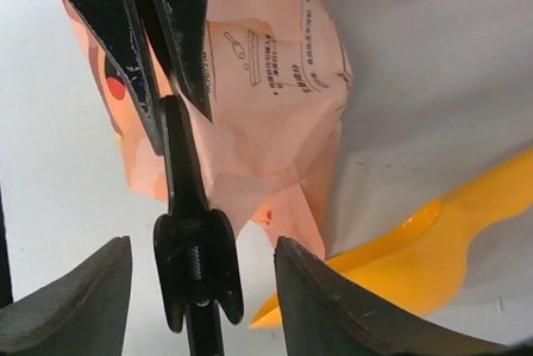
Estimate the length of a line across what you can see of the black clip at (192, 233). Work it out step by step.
Real size: about 2.4 cm
Endpoints: (154, 241), (231, 227)
Apparent size = sqrt((231 - 154)^2 + (241 - 227)^2) = 78 px
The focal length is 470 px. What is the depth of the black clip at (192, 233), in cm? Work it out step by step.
Distance from the camera = focal length * real size / apparent size = 470 * 2.4 / 78 = 14.5 cm
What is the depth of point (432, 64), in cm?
27.2
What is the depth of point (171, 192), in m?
0.146
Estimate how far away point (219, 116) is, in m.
0.181
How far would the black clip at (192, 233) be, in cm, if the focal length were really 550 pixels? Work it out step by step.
Distance from the camera = focal length * real size / apparent size = 550 * 2.4 / 78 = 16.9 cm
